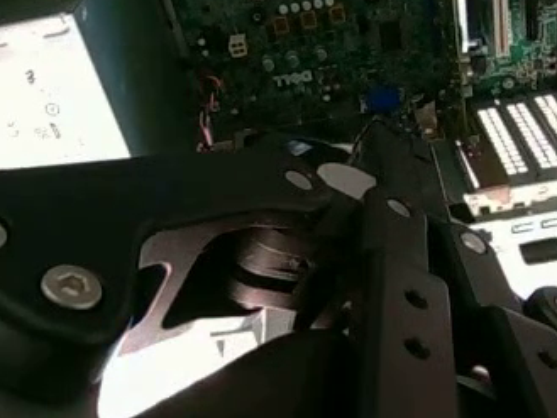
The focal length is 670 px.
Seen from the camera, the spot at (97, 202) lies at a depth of 9.0 cm.
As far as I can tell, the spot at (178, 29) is 44.2 cm from the camera.
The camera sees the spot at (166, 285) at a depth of 9.8 cm.
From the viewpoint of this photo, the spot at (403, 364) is 7.9 cm away.
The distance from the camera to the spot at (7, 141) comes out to 32.7 cm.
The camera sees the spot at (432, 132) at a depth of 44.5 cm.
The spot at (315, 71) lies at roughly 45.4 cm from the camera.
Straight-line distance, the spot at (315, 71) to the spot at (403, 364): 39.1 cm.
